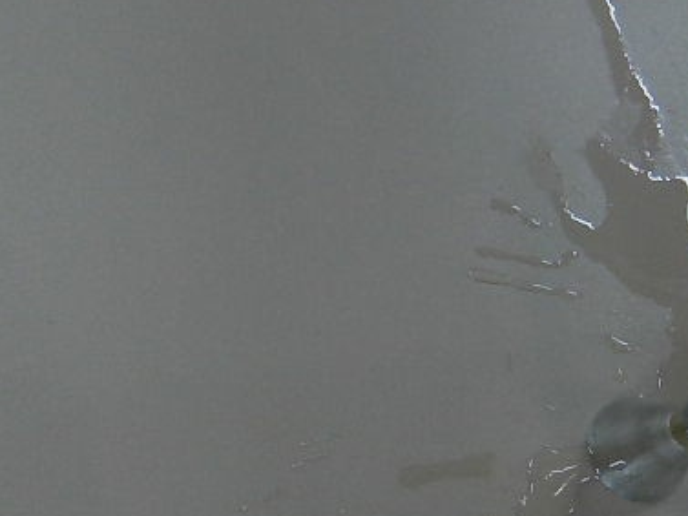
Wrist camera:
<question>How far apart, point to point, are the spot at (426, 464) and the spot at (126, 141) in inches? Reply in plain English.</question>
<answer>Looks like 7.3 in.</answer>
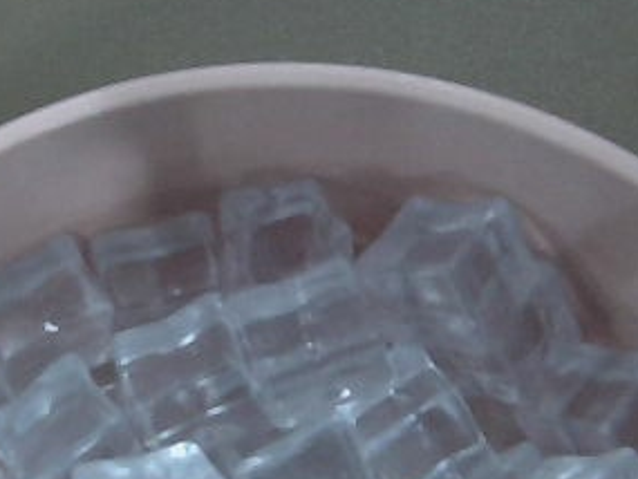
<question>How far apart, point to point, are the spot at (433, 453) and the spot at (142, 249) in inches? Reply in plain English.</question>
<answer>Looks like 2.6 in.</answer>
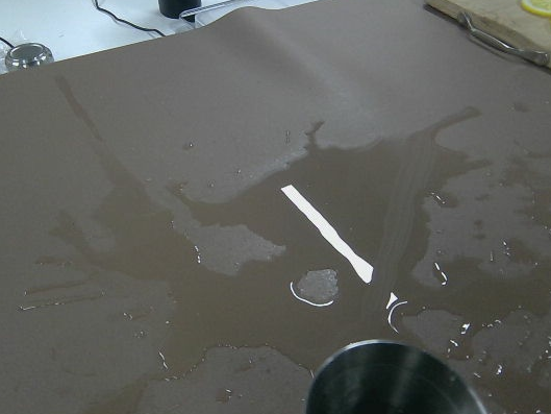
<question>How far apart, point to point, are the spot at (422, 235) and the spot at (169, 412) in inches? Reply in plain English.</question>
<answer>Looks like 7.5 in.</answer>
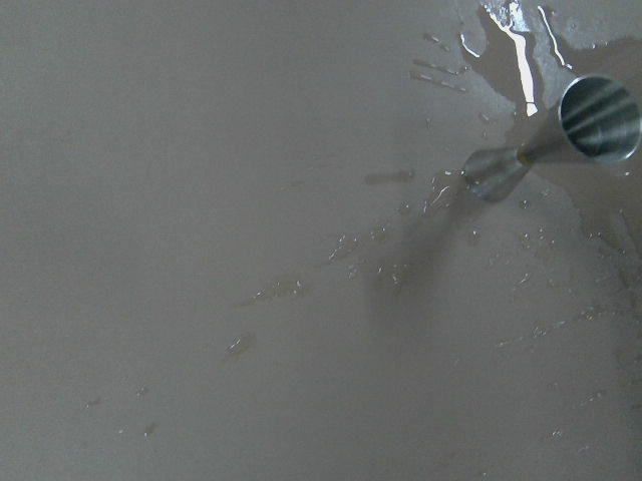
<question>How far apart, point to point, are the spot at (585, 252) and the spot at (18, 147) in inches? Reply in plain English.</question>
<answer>Looks like 16.1 in.</answer>
